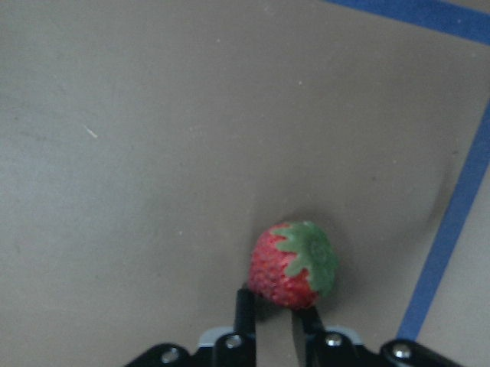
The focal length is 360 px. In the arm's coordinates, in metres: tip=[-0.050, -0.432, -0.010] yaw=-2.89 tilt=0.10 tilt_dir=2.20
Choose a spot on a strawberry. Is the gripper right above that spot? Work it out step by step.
Strawberry: at (295, 263)
Spot straight below the gripper: (273, 312)
Offset right in the picture ≈ 0.007 m
Offset up in the picture ≈ 0.034 m
Picture right, in the arm's axes = (cos(yaw), sin(yaw)) = (cos(-2.89), sin(-2.89)) = (-0.969, -0.249)
Picture up, in the arm's axes = (-sin(yaw), cos(yaw)) = (0.249, -0.969)
Move = offset right · picture right + offset up · picture up = 0.007 · (-0.969, -0.249) + 0.034 · (0.249, -0.969) = (0.002, -0.035) m
Target = tip + move = (-0.050, -0.432) + (0.002, -0.035) = (-0.048, -0.467) m
Length of the move = √(0.002² + (-0.035)²) = 0.035 m
Lined up (within 0.02 m)? 0.035 ≥ 0.02, so no
